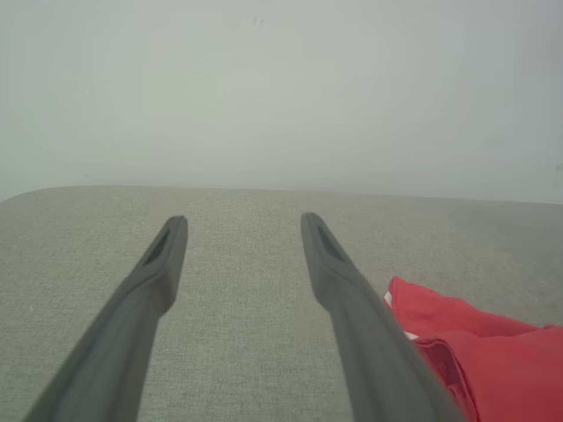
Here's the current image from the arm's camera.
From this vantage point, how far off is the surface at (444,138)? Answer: Maybe 65.1 cm.
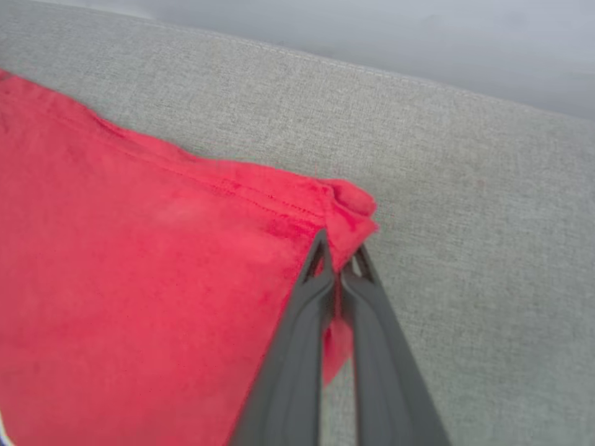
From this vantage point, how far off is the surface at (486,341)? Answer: Maybe 16.5 cm.
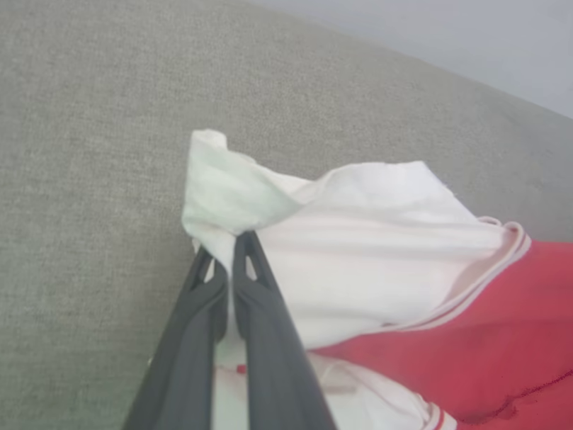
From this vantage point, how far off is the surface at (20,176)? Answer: Maybe 15.9 cm.
